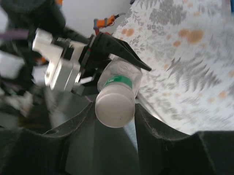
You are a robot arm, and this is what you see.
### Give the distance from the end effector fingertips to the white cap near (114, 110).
12 millimeters.

